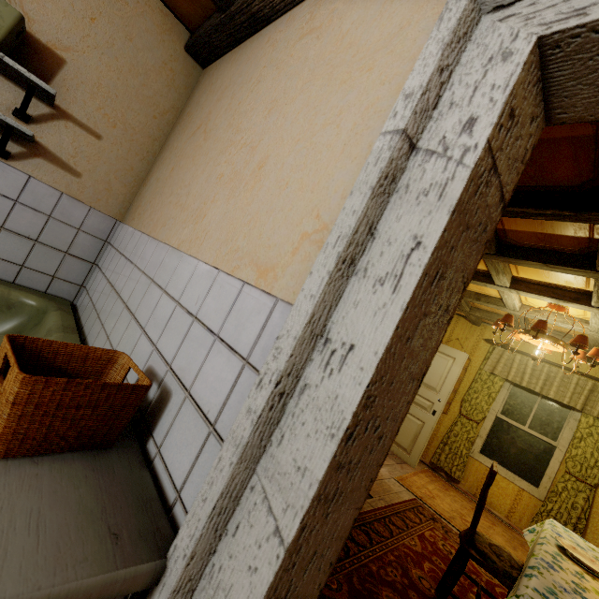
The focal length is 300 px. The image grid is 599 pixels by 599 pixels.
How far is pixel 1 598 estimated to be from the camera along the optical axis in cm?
44

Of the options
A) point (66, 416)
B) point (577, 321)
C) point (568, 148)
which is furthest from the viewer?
point (577, 321)

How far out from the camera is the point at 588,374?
4.54 metres

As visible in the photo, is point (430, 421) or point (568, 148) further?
point (430, 421)

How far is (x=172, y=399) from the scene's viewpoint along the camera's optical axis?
0.93 metres

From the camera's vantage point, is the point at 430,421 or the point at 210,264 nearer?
the point at 210,264

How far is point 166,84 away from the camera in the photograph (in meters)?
2.19

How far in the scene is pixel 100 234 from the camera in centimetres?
220

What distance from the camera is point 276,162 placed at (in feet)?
3.43

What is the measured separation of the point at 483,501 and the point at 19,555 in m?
2.46

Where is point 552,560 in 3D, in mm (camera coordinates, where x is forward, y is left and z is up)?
(1642, -1388, -1429)

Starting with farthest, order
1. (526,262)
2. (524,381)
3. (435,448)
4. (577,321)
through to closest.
(435,448) > (524,381) > (577,321) > (526,262)

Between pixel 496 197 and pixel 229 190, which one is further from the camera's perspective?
pixel 229 190

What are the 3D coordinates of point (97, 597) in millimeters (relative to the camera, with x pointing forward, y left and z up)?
(531, 357, -528)

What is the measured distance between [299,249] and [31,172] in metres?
2.11

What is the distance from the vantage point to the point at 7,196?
1845mm

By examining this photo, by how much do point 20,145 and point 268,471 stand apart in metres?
2.40

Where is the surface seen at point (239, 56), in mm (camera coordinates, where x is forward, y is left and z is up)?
(1811, 365, 1468)

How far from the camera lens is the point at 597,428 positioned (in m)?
4.30

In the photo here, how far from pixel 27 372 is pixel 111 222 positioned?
1729mm

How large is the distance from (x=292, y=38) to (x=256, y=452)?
1.67m

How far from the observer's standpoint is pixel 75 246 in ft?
6.97

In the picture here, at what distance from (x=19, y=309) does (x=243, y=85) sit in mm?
1936
